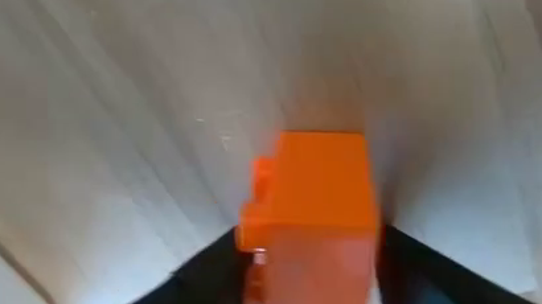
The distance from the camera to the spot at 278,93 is 0.088 m.
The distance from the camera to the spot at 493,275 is 0.105 m.
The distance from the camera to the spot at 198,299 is 0.066 m.
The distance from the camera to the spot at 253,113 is 0.091 m.
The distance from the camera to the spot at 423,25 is 0.078 m.
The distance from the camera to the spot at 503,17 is 0.076 m.
